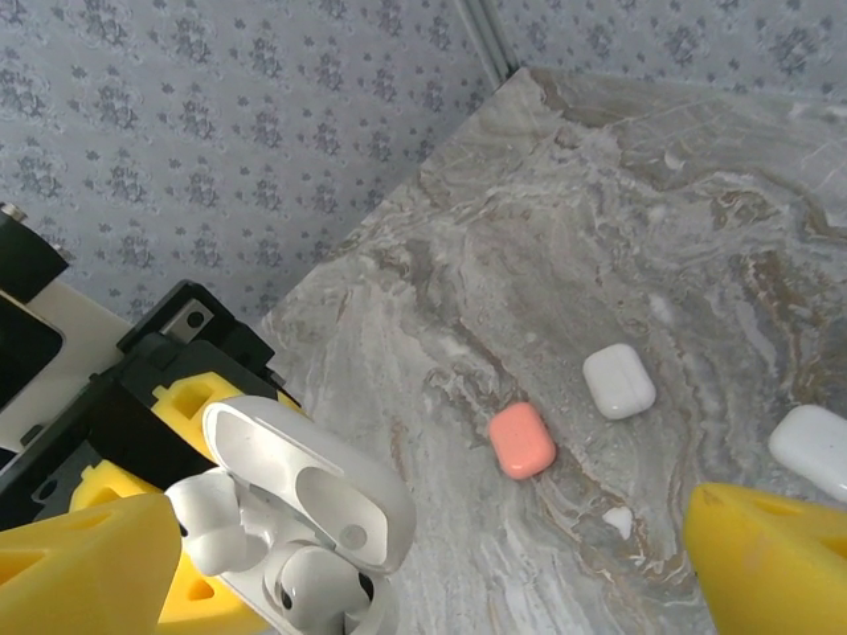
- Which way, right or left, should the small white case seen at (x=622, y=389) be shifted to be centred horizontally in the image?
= left
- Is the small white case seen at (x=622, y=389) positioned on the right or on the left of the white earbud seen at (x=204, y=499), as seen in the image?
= right
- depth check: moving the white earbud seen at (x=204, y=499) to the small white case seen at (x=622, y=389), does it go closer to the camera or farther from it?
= farther
